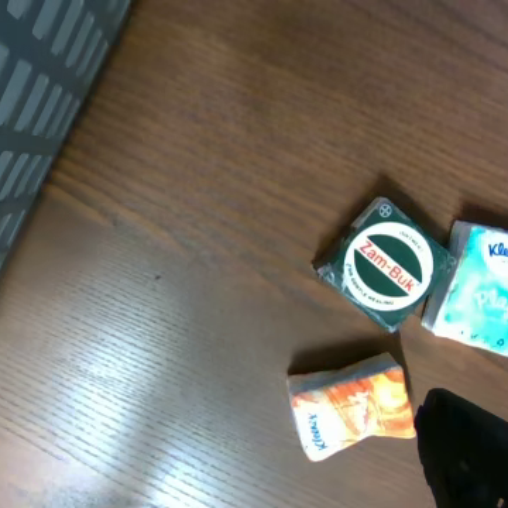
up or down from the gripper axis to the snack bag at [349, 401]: Down.
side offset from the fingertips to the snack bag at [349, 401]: Right by 100 millimeters.
